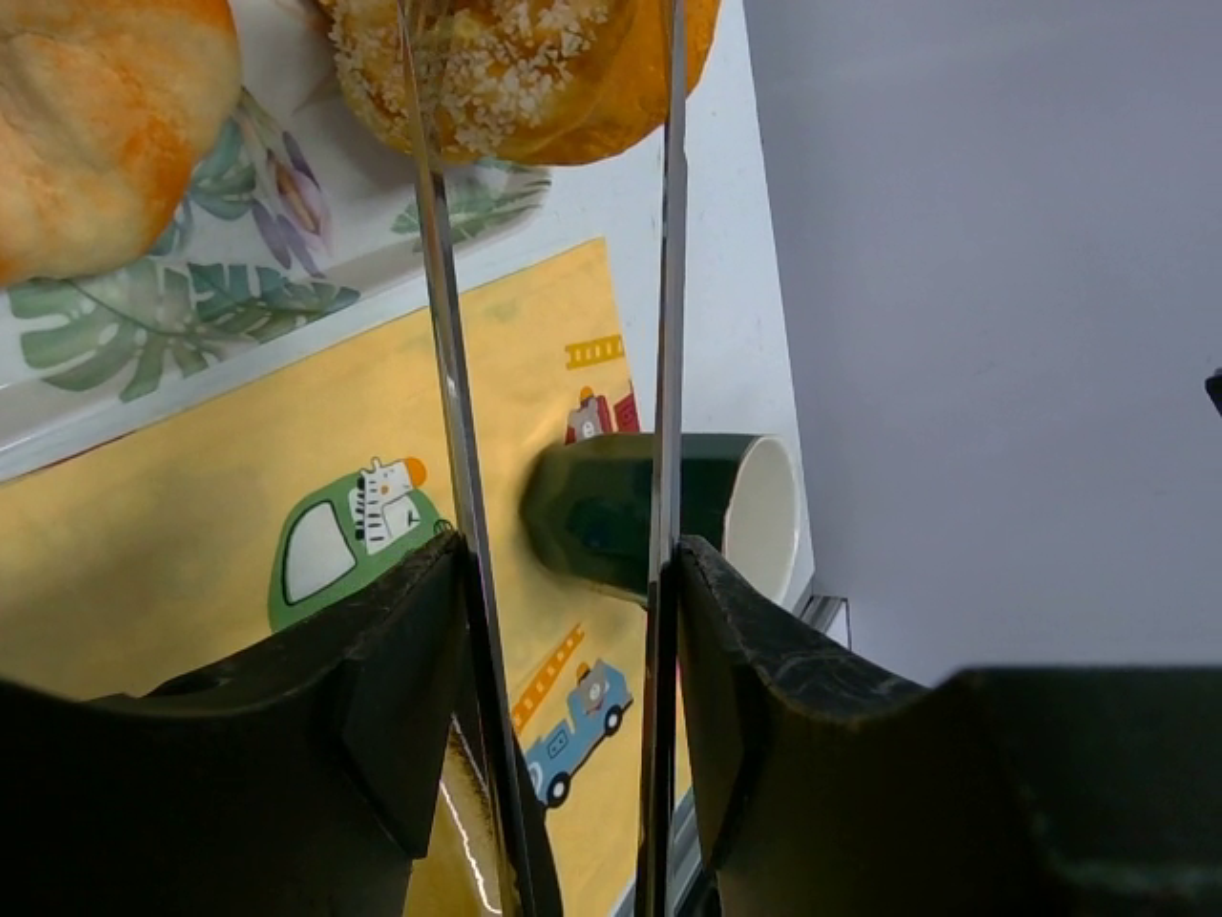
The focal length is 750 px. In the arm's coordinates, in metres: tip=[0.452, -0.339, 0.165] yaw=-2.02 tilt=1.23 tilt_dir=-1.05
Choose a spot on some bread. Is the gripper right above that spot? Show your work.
Bread: pixel (121, 90)
Going straight down, the gripper lands at: (189, 521)
Gap right in the image ≈ -0.045 m
Gap up in the image ≈ 0.097 m
Image right, in the arm's axes = (cos(yaw), sin(yaw)) = (cos(-2.02), sin(-2.02)) = (-0.434, -0.901)
Image up, in the arm's axes = (-sin(yaw), cos(yaw)) = (0.901, -0.434)
Move = gap right · image right + gap up · image up = -0.045 · (-0.434, -0.901) + 0.097 · (0.901, -0.434) = (0.107, -0.002) m
New position = tip + move = (0.452, -0.339) + (0.107, -0.002) = (0.559, -0.341) m
Distance to move = √(0.107² + (-0.002)²) = 0.107 m
Lined up (within 0.02 m)? 0.107 ≥ 0.02, so no
